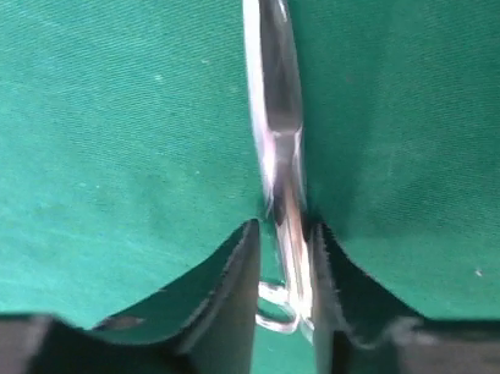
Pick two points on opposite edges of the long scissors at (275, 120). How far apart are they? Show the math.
True size: about 1.3 cm
Edges: (252, 121), (303, 119)
Size in the image = sqrt((303 - 252)^2 + (121 - 119)^2) = 51 px
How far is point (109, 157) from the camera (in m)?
0.153
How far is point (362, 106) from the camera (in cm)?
11.3
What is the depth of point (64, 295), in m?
0.249
